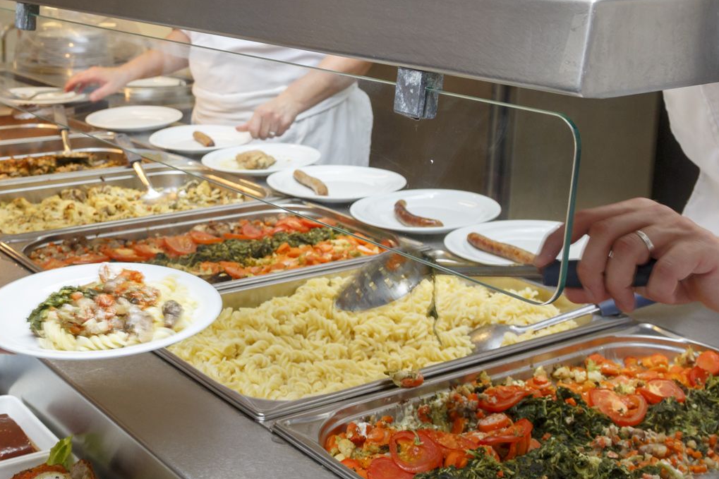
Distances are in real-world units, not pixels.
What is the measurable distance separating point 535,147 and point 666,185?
3871mm

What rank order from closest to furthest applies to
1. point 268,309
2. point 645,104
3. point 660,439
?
point 660,439 → point 268,309 → point 645,104

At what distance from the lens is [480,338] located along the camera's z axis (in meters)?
1.80

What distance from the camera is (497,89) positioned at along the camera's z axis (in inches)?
140

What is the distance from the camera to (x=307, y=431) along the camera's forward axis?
4.81 feet

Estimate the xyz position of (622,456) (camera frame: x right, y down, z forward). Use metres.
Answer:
(0.33, 0.28, 1.46)

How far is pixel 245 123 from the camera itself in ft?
6.08

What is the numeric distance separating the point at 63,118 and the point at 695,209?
1515 mm

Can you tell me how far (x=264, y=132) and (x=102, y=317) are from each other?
454mm

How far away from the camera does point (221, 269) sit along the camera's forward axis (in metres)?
2.02

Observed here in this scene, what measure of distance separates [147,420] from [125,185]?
3.86 ft

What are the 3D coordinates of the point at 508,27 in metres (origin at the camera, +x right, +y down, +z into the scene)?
(0.11, -0.16, 0.81)

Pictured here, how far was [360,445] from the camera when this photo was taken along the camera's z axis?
1.48m

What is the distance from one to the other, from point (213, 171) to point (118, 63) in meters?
0.41

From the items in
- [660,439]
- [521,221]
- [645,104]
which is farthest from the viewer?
[645,104]

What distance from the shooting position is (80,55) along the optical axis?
2.35m

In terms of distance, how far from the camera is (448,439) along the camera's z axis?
1493 millimetres

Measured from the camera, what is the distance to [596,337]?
1793 mm

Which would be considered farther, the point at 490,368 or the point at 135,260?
the point at 135,260

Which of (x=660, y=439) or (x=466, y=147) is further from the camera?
(x=660, y=439)

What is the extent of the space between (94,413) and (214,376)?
0.65 ft

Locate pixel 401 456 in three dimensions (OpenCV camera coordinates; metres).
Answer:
(0.05, 0.28, 1.44)

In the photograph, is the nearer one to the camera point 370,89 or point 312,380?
point 370,89
